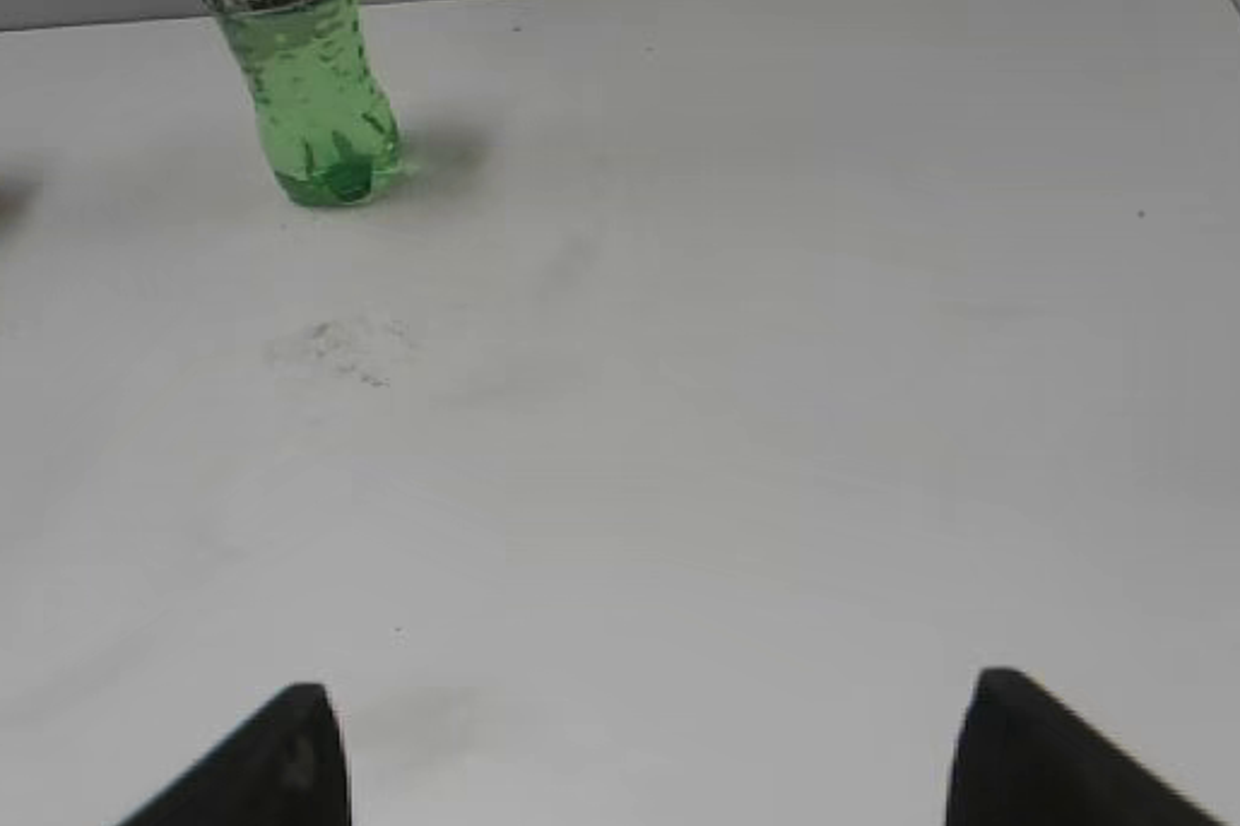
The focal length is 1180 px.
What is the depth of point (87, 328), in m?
0.499
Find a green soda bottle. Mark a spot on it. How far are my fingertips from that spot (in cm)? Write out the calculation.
Where the fingertips would meet: pixel (653, 774), depth ≈ 12.1 cm
Green soda bottle: pixel (331, 138), depth ≈ 51.5 cm
Ahead = object depth - fingertip depth = 51.5 - 12.1 = 39.4 cm
Right of the fingertips ≈ -14.4 cm
Down from the fingertips ≈ -19.4 cm
Straight-line distance = √(ahead² + right² + down²) = √(39.4² + (-14.4)² + (-19.4)²) = 46.2 cm
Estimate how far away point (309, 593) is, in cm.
41.4
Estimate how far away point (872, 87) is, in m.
0.566
